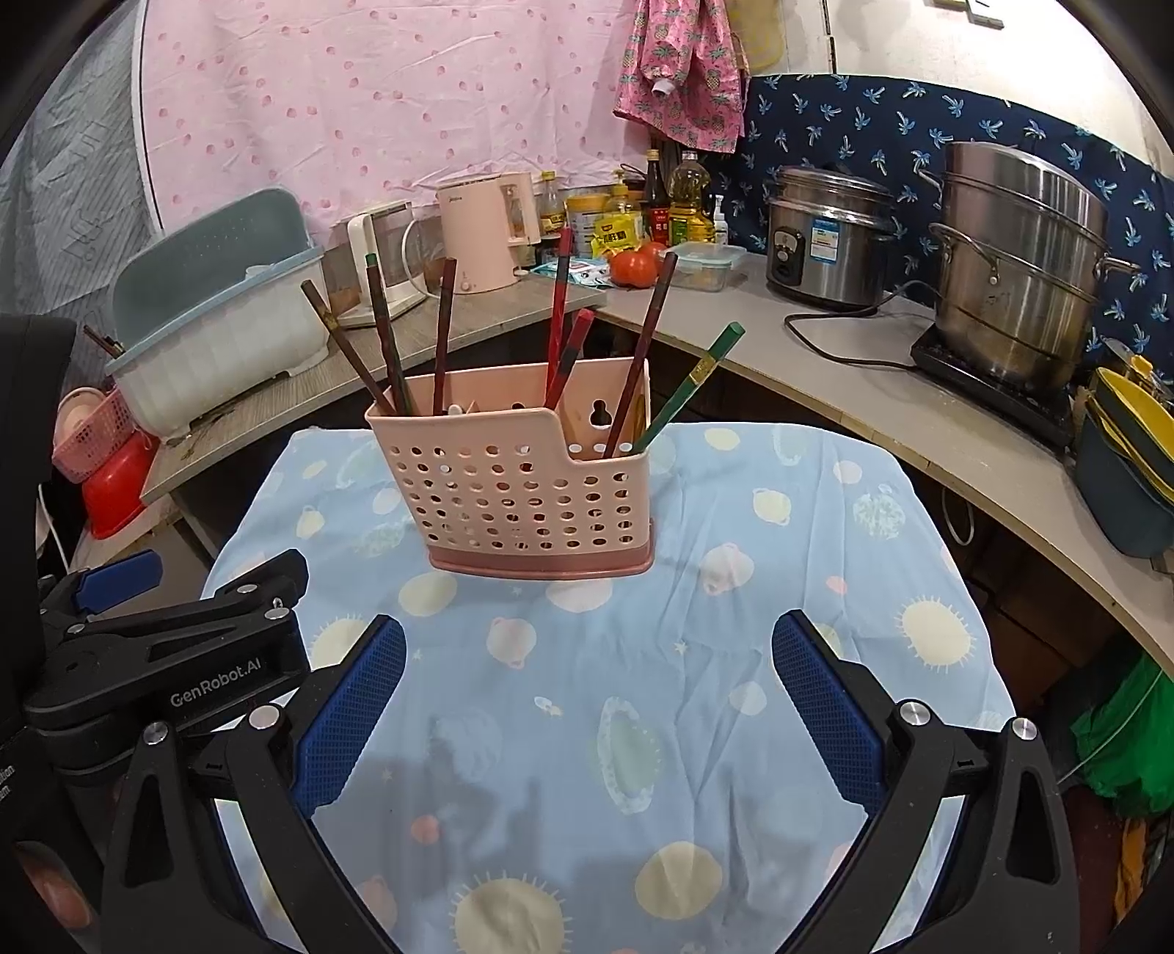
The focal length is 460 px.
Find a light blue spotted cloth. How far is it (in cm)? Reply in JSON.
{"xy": [588, 766], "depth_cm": 23.2}
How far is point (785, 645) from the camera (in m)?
0.097
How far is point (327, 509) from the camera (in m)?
0.418
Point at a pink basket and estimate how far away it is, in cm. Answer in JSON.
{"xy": [511, 498], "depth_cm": 29.8}
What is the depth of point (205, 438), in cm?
48.4
